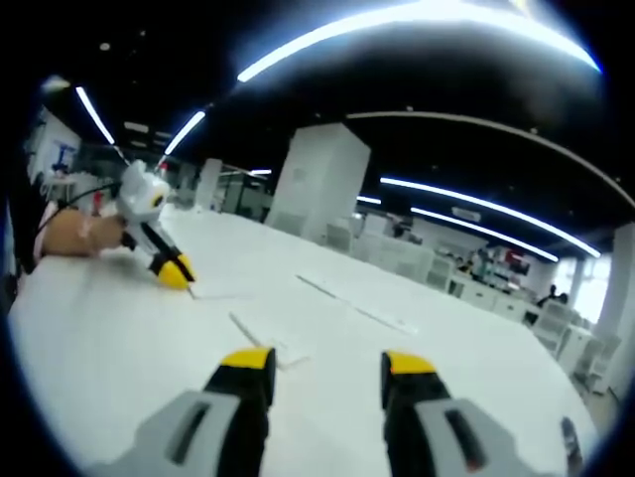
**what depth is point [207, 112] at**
292.9 cm

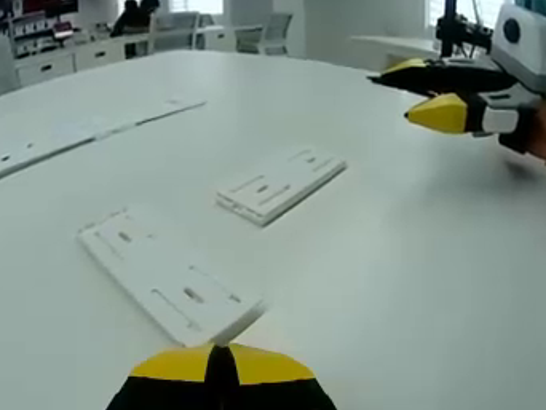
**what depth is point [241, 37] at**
324.7 cm

